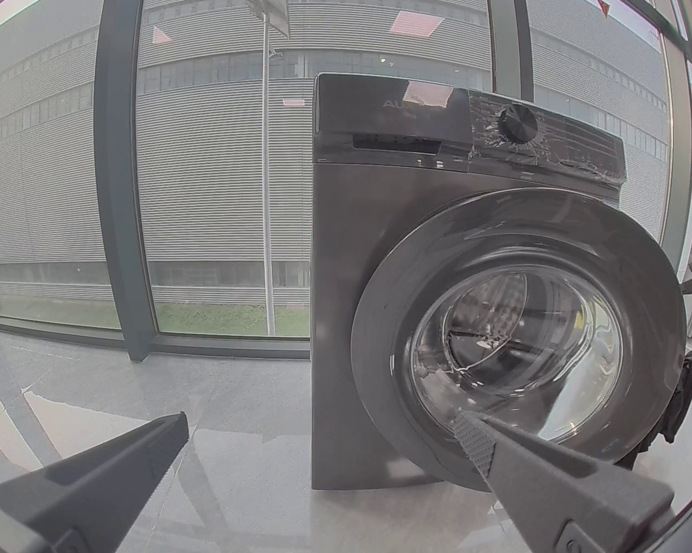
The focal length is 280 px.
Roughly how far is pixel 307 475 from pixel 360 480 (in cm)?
14.9

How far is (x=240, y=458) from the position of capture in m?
0.649

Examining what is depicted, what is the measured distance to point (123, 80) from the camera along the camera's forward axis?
0.708m

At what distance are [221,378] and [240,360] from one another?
0.423 ft

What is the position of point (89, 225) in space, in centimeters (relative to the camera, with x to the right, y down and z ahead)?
(-108.7, -22.3, 90.8)

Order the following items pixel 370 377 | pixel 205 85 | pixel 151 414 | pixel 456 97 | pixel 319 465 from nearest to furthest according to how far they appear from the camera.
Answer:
pixel 456 97 → pixel 370 377 → pixel 319 465 → pixel 151 414 → pixel 205 85

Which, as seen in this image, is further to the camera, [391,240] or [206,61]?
[206,61]

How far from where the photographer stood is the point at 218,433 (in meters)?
0.717

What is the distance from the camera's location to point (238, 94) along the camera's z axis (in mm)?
854

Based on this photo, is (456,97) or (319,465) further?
(319,465)

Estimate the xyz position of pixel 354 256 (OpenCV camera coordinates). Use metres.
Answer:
(0.012, -0.028, 0.399)

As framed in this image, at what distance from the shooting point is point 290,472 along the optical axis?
2.065ft

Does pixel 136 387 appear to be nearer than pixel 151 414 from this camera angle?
No

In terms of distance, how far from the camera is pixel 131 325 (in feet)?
3.033

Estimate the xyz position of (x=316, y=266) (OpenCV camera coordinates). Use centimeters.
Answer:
(-4.1, -1.4, 39.7)

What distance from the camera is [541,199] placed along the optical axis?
371 millimetres

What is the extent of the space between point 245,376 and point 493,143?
3.395ft

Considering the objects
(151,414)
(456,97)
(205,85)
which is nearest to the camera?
(456,97)

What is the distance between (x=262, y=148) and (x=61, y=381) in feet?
4.023

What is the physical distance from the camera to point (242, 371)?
1.017 metres

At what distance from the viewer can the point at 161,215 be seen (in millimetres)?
955

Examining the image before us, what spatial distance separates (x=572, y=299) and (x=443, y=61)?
0.961 metres

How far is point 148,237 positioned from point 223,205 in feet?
1.167
